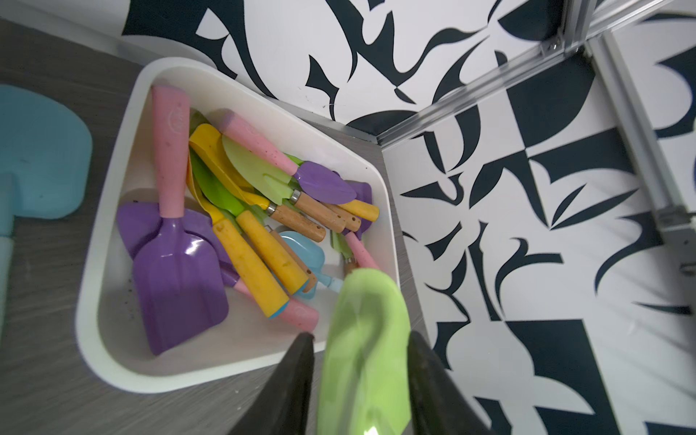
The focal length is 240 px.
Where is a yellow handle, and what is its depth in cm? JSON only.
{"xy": [293, 278], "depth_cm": 24.8}
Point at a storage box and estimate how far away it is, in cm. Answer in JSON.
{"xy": [141, 375], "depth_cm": 14.4}
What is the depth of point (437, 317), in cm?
63.8
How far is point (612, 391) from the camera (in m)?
0.446
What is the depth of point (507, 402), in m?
0.549
